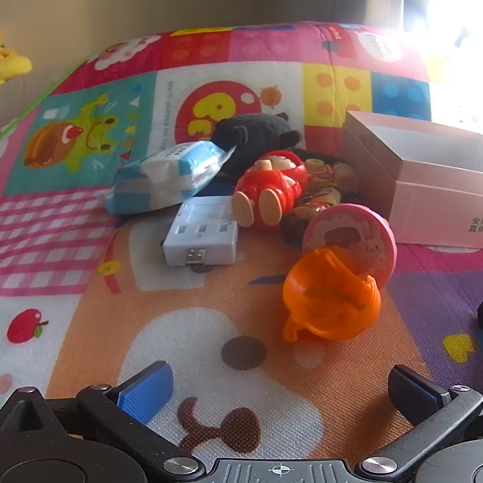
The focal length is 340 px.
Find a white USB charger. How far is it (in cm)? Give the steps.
Location: (202, 237)
Edges: (167, 232), (238, 230)
Apparent size = √((238 - 167)² + (232 - 230)²) = 71 px
Actual size ≈ 5.0 cm
Distance from the camera = focal length × actual size / apparent size = 340 × 5.0 / 71 = 23.9 cm
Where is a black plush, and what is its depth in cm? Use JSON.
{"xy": [256, 134], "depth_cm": 30.0}
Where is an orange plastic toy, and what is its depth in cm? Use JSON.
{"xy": [330, 298], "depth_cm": 17.0}
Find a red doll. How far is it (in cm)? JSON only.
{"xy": [270, 188], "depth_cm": 22.6}
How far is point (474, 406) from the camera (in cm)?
7.8
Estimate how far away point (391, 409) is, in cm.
14.2
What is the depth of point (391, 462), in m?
0.063
